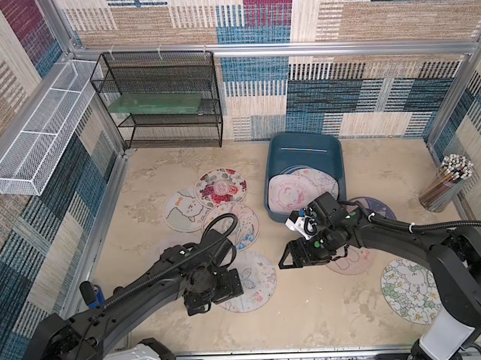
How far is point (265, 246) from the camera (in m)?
0.951
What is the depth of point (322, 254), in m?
0.784
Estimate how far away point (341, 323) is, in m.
0.830
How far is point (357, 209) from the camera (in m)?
0.709
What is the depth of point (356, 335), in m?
0.808
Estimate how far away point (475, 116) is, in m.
1.017
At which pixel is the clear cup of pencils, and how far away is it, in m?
(454, 167), 0.903 m
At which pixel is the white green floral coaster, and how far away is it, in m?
(397, 282), 0.891 m
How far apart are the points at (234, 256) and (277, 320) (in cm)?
26.0
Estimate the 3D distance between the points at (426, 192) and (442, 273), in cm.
61.0
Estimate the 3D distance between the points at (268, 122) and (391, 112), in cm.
45.1
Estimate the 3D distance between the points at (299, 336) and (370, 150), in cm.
70.5
